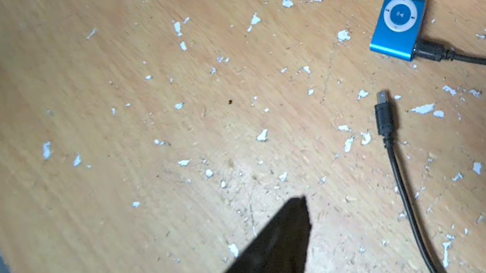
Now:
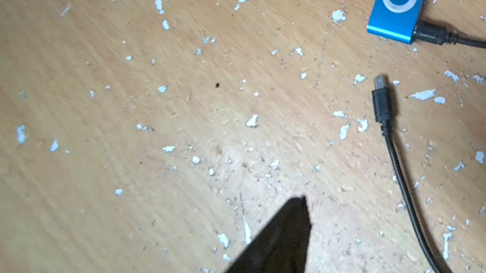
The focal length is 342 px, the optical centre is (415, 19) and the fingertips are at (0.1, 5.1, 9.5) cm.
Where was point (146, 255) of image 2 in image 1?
[160, 266]
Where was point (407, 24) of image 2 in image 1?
[407, 42]
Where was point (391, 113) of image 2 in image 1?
[393, 126]
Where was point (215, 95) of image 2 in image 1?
[228, 111]
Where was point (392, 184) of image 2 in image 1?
[394, 194]
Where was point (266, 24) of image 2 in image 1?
[276, 44]
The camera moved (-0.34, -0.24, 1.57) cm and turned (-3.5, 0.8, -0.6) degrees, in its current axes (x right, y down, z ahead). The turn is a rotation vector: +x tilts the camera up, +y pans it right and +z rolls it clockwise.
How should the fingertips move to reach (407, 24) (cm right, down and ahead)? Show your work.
In image 1: (407, 42)
Lens distortion: small
Corrected for the turn = (407, 42) rotated by (3.5, -0.8, 0.6) degrees = (402, 21)
Shift in x = 402 - 407 = -5 px, too small to triangulate
Depth by eye ~ 20.7 cm
Right of the camera = (x - centre x) * depth / focal length = (407 - 415) * 20.7 / 342 = -0.5 cm
Down from the camera = (y - centre y) * depth / focal length = (24 - 19) * 20.7 / 342 = 0.3 cm
Offset = (right, down, depth) - fingertips = (-0.5, 0.3, 20.7) - (0.1, 5.1, 9.5) = (-0.6, -4.8, 11.2) cm
Between the fingers? no
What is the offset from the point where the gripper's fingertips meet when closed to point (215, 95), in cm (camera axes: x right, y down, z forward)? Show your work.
In image 1: (228, 111)
Lens distortion: small
Corrected for the turn = (228, 111) rotated by (3.5, -0.8, 0.6) degrees = (224, 88)
Shift in x = 224 - 215 = 9 px, too small to triangulate
Depth by eye ~ 21.6 cm
Right of the camera ~ -12.7 cm
Down from the camera ~ 4.5 cm
Offset = (right, down, depth) - fingertips = (-12.7, 4.5, 21.6) - (0.1, 5.1, 9.5) = (-12.8, -0.6, 12.1) cm
Between the fingers? no
